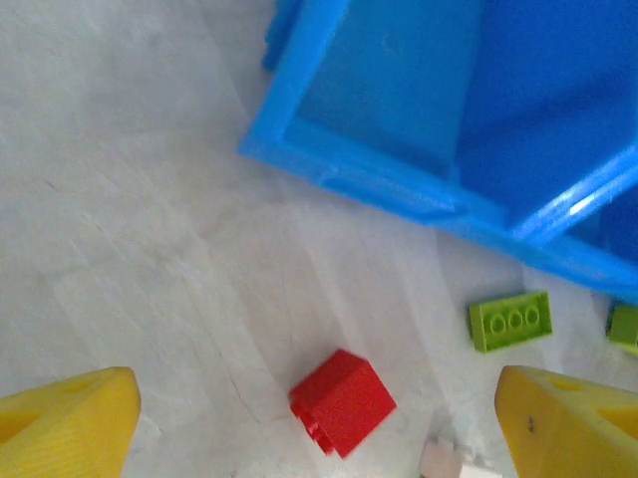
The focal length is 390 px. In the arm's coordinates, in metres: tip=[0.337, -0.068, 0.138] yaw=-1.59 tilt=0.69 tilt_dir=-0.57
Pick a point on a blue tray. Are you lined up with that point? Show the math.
Blue tray: pixel (477, 119)
Spot straight below the gripper: (223, 333)
Offset right in the image ≈ 0.163 m
Offset up in the image ≈ 0.135 m
Image right, in the arm's axes = (cos(yaw), sin(yaw)) = (cos(-1.59), sin(-1.59)) = (-0.019, -1.000)
Image up, in the arm's axes = (-sin(yaw), cos(yaw)) = (1.000, -0.019)
Move = offset right × image right + offset up × image up = 0.163 × (-0.019, -1.000) + 0.135 × (1.000, -0.019) = (0.132, -0.166) m
Target = tip + move = (0.337, -0.068) + (0.132, -0.166) = (0.469, -0.234) m
Length of the move = √(0.132² + (-0.166)²) = 0.212 m
Lined up (within 0.02 m)? 0.212 ≥ 0.02, so no
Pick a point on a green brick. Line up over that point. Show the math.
Green brick: pixel (505, 323)
Spot straight below the gripper: (223, 333)
Offset right in the image ≈ 0.184 m
Offset up in the image ≈ -0.001 m
Image right, in the arm's axes = (cos(yaw), sin(yaw)) = (cos(-1.59), sin(-1.59)) = (-0.019, -1.000)
Image up, in the arm's axes = (-sin(yaw), cos(yaw)) = (1.000, -0.019)
Move = offset right × image right + offset up × image up = 0.184 × (-0.019, -1.000) + (-0.001) × (1.000, -0.019) = (-0.004, -0.184) m
Target = tip + move = (0.337, -0.068) + (-0.004, -0.184) = (0.333, -0.252) m
Length of the move = √((-0.004)² + (-0.184)²) = 0.184 m
Lined up already (within 0.02 m)? 0.184 ≥ 0.02, so no
